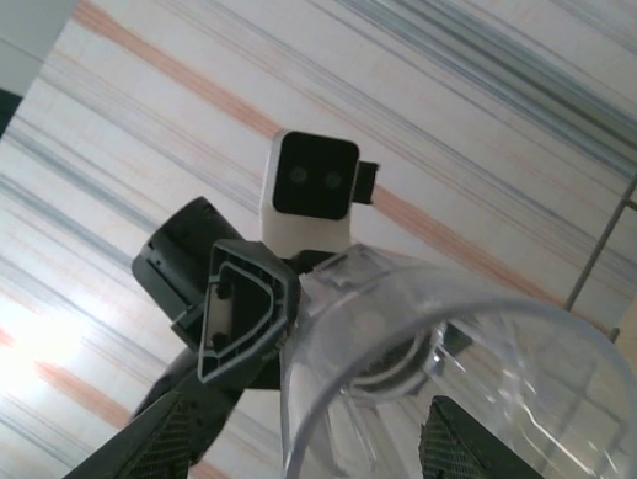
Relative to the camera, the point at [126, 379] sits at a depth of 76.8 centimeters.
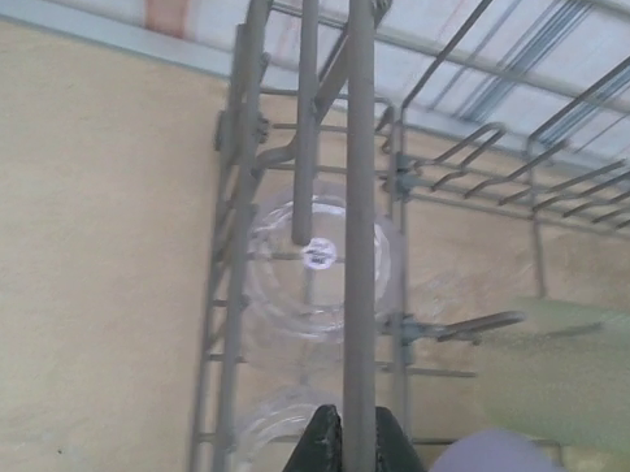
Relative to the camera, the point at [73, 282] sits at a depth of 29.3 centimeters.
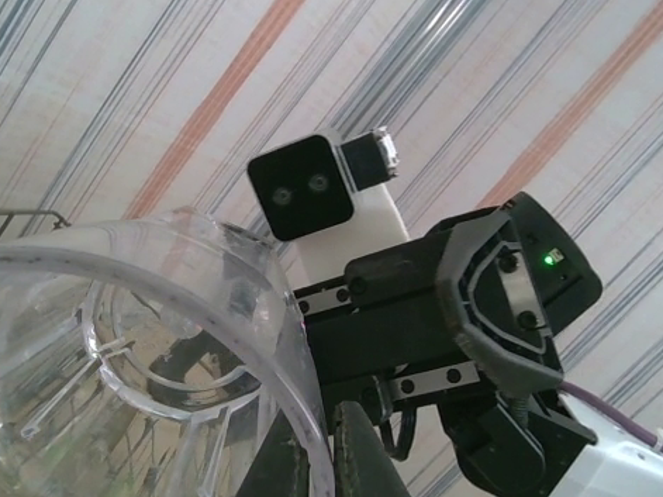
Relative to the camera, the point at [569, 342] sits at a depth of 78.8 centimeters.
